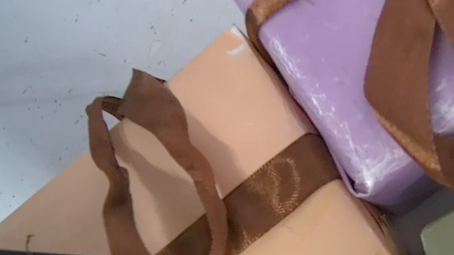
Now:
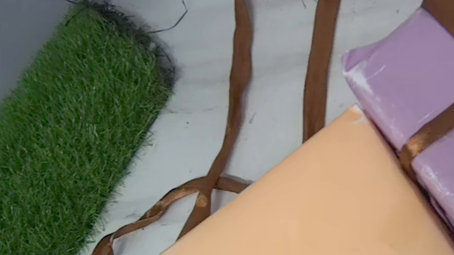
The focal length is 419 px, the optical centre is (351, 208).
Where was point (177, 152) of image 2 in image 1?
[9, 15]
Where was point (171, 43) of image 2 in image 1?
out of view
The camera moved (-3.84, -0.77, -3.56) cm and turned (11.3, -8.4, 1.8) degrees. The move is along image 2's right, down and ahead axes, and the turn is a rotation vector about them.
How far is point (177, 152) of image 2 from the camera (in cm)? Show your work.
In image 1: (9, 15)
Lens distortion: small, but non-square pixels can throw off triangulation
Depth: about 36.7 cm
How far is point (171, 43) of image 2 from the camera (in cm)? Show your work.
In image 1: out of view, so can't triangulate
Depth: about 41.8 cm
